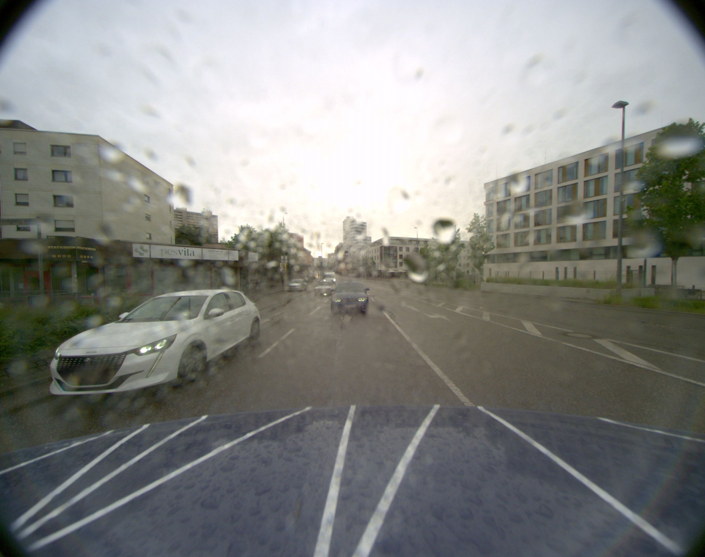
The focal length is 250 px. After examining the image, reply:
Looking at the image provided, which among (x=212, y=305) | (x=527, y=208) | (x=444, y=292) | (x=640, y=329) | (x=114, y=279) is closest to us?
(x=212, y=305)

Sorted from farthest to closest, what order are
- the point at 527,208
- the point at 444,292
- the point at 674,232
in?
1. the point at 527,208
2. the point at 444,292
3. the point at 674,232

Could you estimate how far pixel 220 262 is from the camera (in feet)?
62.7

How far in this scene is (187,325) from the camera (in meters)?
4.27

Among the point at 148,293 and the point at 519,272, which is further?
the point at 519,272

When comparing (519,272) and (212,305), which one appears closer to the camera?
(212,305)

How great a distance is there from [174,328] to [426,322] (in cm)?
753

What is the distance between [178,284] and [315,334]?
50.2ft

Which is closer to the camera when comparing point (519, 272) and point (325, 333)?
point (325, 333)

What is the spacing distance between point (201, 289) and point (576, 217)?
171 feet

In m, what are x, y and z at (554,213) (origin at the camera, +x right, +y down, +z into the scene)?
(33.57, -11.33, 41.32)

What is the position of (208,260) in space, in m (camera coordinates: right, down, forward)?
(-10.72, -1.51, 18.23)

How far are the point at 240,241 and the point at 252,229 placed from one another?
3182 millimetres

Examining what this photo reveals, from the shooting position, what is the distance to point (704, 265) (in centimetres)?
3042

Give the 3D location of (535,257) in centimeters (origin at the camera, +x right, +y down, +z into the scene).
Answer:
(3242, -431, 4420)

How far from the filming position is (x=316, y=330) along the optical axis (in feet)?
27.6

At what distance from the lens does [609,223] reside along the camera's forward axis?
1416 inches

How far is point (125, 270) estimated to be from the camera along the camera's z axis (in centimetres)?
1543

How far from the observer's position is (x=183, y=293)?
18.0 meters

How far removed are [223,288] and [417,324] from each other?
19289 mm

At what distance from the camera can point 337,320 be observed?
33.2 feet

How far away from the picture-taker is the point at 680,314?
9383mm

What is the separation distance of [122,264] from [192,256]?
3702mm
